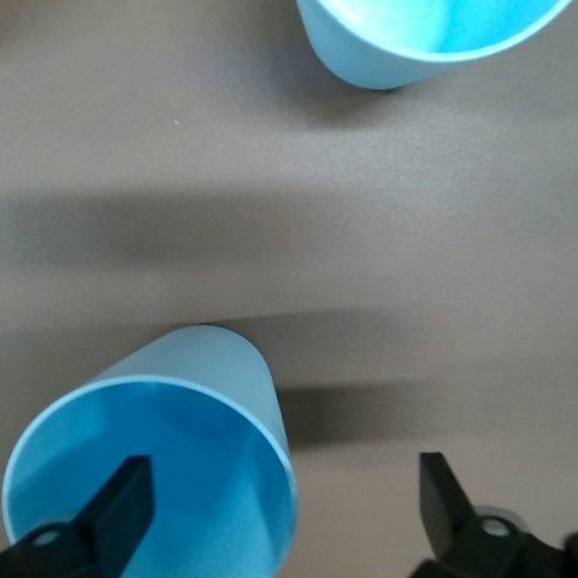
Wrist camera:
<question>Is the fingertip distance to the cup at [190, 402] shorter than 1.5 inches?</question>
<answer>no</answer>
